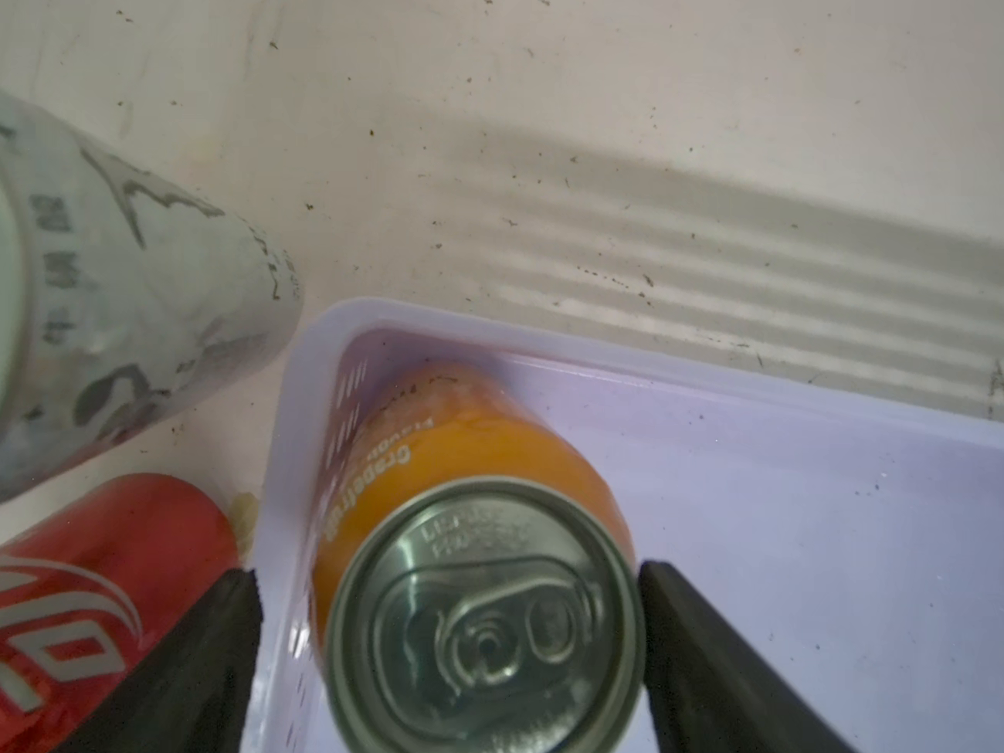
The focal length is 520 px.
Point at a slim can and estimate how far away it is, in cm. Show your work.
Position in the image: (473, 572)
Edge pixels: (313, 570), (634, 570)
Size in the image = 634 - 313 = 321 px
Physical size ≈ 5.6 cm
Depth = focal length × physical size / size in the image = 520 × 5.6 / 321 = 9.1 cm
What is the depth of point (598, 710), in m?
0.090
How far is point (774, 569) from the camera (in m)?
0.212
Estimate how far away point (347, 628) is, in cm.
8.7
